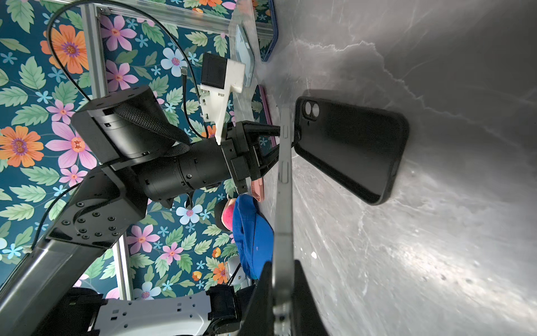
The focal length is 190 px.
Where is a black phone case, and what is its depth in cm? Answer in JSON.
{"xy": [351, 141], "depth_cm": 17.8}
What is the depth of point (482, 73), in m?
0.099
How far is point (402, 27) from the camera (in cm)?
13.3
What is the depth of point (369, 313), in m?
0.183
